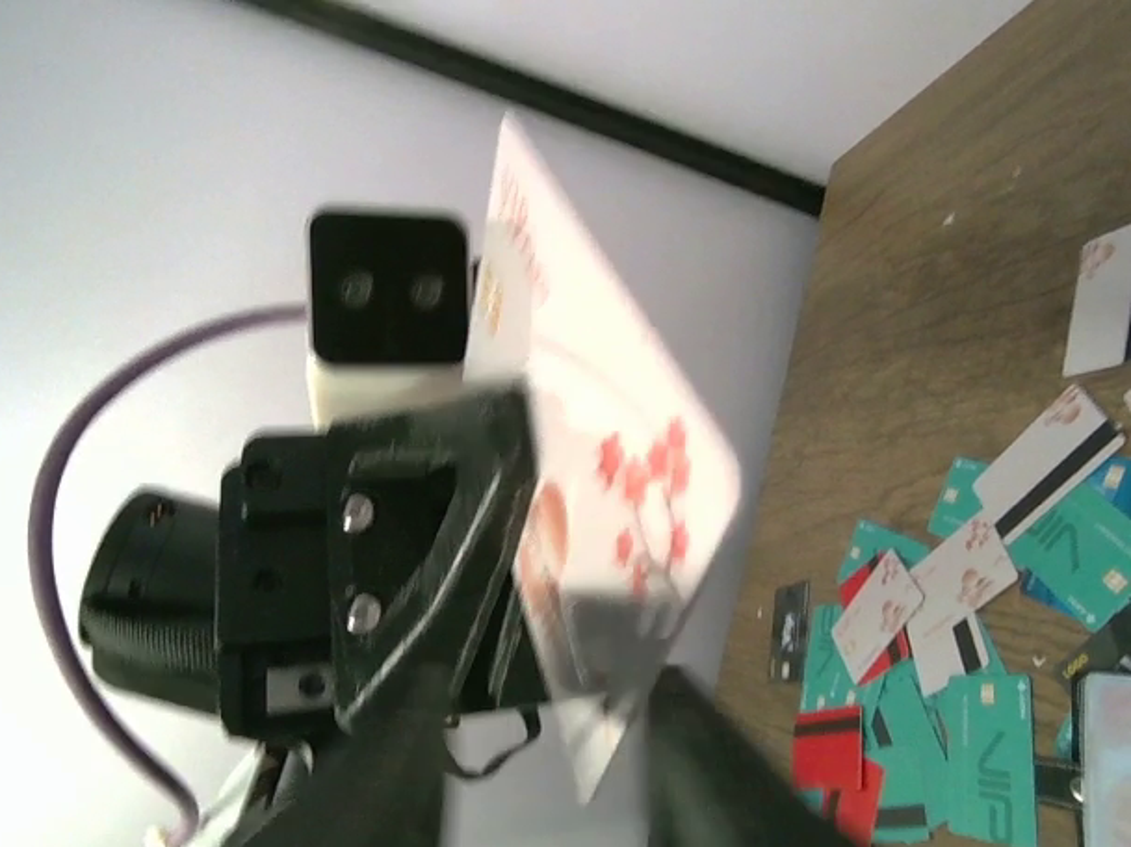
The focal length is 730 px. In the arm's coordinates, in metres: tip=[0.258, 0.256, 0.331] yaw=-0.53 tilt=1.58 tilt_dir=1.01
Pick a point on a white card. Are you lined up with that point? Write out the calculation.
White card: pixel (593, 409)
Going straight down, the gripper lands at: (560, 711)
Gap right in the image ≈ 0.039 m
Gap up in the image ≈ 0.005 m
Image right, in the arm's axes = (cos(yaw), sin(yaw)) = (cos(-0.53), sin(-0.53)) = (0.863, -0.506)
Image up, in the arm's axes = (-sin(yaw), cos(yaw)) = (0.506, 0.863)
Move = gap right * image right + gap up * image up = 0.039 * (0.863, -0.506) + 0.005 * (0.506, 0.863) = (0.036, -0.015) m
New position = tip + move = (0.258, 0.256) + (0.036, -0.015) = (0.294, 0.241) m
Length of the move = sqrt(0.036^2 + (-0.015)^2) = 0.039 m
Lined up (within 0.02 m)? 0.039 >= 0.02, so no
